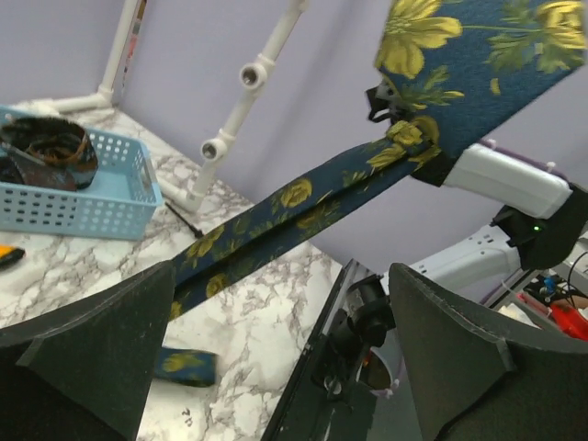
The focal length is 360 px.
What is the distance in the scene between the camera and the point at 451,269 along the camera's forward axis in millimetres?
514

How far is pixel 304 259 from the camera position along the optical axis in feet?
2.653

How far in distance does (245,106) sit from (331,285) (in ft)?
1.335

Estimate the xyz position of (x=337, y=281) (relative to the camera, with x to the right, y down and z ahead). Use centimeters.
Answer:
(9.1, 12.7, 80.9)

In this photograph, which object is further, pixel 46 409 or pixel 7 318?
pixel 7 318

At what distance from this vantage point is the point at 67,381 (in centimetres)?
8.0

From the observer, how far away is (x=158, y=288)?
132 mm

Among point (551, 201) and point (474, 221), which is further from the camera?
point (474, 221)

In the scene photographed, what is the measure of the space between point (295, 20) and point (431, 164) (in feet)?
1.108

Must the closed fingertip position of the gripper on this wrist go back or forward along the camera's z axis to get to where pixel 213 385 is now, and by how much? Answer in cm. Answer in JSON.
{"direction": "forward", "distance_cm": 31.4}

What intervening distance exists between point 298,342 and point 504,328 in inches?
21.76

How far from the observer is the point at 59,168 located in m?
0.544

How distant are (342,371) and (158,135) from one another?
0.748 m

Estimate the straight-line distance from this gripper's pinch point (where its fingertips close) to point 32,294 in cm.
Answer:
43.6

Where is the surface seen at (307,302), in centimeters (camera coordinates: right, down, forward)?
(2.0, 15.0, 69.6)

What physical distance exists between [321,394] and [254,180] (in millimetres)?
541

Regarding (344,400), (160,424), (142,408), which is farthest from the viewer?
(344,400)

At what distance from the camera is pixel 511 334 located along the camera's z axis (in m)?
0.075

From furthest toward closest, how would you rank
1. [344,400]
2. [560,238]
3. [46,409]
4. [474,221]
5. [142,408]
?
1. [474,221]
2. [344,400]
3. [560,238]
4. [142,408]
5. [46,409]

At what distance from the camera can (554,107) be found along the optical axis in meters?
0.666

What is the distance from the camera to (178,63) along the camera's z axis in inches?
34.43

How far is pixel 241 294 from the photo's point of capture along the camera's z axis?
0.623 m

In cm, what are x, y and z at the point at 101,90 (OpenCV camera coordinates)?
(-47.8, -32.9, 87.1)

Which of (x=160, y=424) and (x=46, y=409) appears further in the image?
(x=160, y=424)

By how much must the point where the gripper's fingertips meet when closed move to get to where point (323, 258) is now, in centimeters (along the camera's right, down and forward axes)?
(7.0, 6.1, 70.6)

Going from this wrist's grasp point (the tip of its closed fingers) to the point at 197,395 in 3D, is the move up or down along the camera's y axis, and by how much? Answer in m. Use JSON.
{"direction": "down", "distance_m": 0.194}

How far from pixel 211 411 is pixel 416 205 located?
1.943 ft
